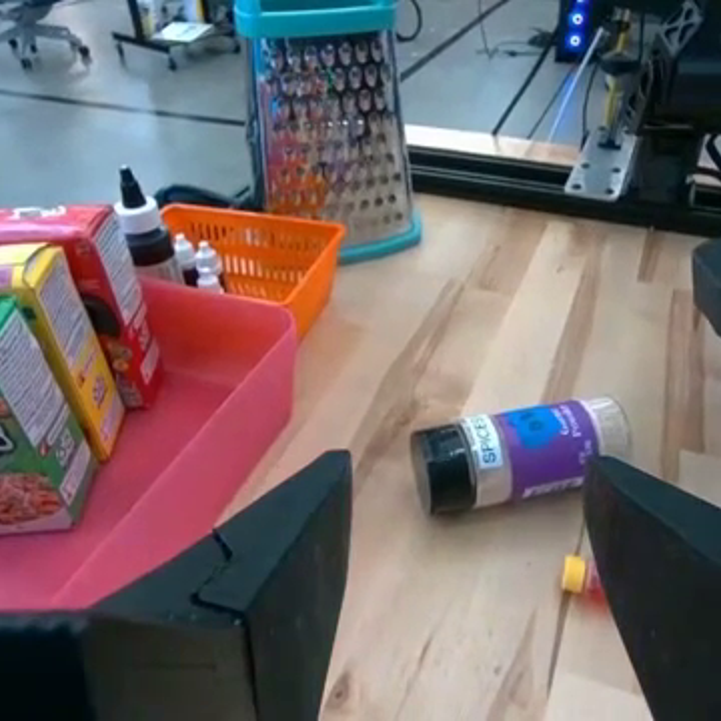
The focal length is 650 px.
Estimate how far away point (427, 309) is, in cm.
49.9
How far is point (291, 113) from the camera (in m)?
0.490
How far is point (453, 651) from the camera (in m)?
0.289
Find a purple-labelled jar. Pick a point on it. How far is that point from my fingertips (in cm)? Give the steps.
Where the fingertips would meet: at (470, 479), depth ≈ 11.0 cm
Purple-labelled jar: at (521, 451), depth ≈ 32.7 cm
Forward = object depth - fingertip depth = 32.7 - 11.0 = 21.7 cm
Right of the fingertips ≈ 4.6 cm
Down from the fingertips ≈ 2.4 cm
Straight-line distance = √(forward² + right² + down²) = √(21.7² + 4.6² + 2.4²) = 22.3 cm
